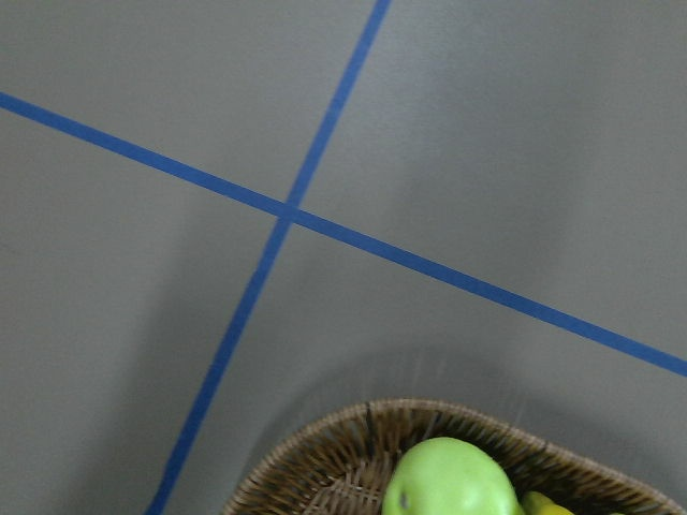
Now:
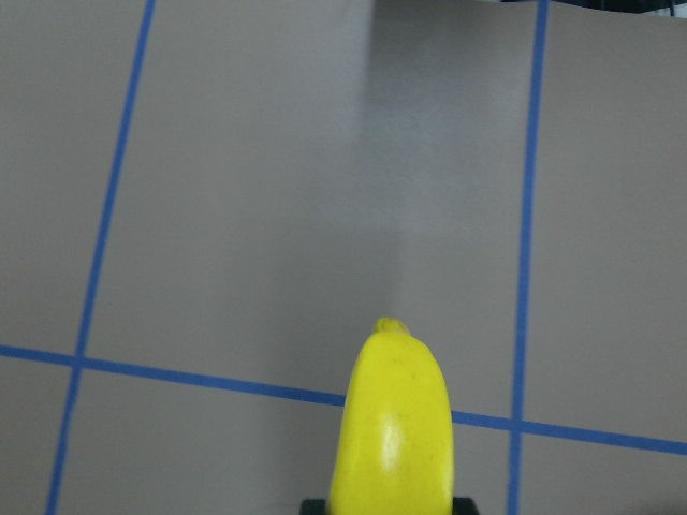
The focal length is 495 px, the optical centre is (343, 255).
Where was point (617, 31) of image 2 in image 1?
out of view
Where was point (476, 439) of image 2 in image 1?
[140, 179]
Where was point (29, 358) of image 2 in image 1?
out of view
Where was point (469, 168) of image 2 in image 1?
out of view
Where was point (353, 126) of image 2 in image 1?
out of view
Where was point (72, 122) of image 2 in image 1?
out of view
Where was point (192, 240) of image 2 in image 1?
out of view
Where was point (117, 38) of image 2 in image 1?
out of view
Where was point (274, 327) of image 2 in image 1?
out of view
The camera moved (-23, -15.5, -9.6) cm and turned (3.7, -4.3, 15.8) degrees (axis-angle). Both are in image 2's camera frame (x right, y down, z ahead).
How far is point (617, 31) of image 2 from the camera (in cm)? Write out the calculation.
Same point in image 1: out of view, so can't triangulate
Depth ≈ 48.5 cm
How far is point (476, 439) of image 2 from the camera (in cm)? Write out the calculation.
Same point in image 1: (140, 179)
Lens distortion: small
Corrected for the turn = (140, 179) rotated by (-3.7, 4.3, -15.8) degrees = (174, 264)
Parallax in x = 174 - 476 = -302 px
Pixels from centre = 174 - 343 = -169 px
Depth = (focal length · move right - pixels from centre · move ahead) / parallax = (495 · (-23) - (-169) · (-9.6)) / (-302) = (-11385 - 1622.4) / (-302) = -13007.4 / (-302) = 43.1 cm
